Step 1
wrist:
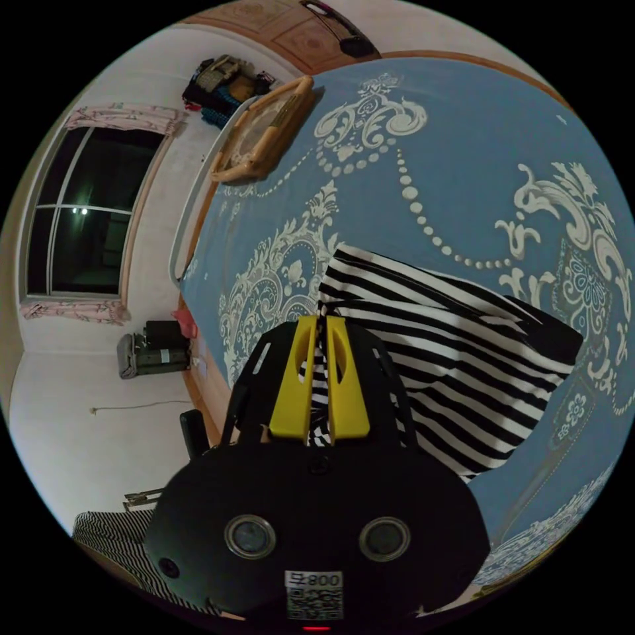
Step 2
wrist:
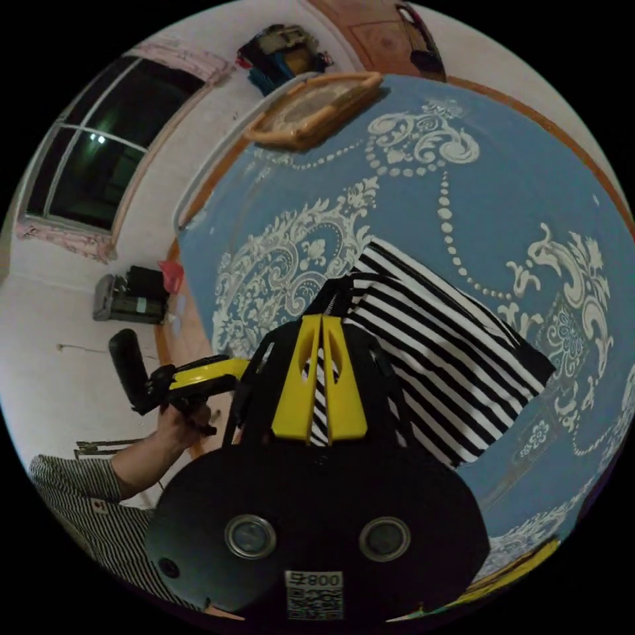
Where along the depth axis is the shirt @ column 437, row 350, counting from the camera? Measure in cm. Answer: 19
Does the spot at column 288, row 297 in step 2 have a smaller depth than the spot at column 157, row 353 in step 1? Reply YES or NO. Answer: YES
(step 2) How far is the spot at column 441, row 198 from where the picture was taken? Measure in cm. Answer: 21
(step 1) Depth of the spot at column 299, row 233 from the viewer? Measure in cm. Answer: 33
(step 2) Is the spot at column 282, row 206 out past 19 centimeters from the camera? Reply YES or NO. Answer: YES
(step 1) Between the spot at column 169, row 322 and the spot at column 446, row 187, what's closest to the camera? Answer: spot at column 446, row 187
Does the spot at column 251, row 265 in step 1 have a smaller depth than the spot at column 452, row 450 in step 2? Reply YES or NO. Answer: NO
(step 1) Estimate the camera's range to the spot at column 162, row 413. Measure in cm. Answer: 196
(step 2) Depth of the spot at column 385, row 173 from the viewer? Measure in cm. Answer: 26
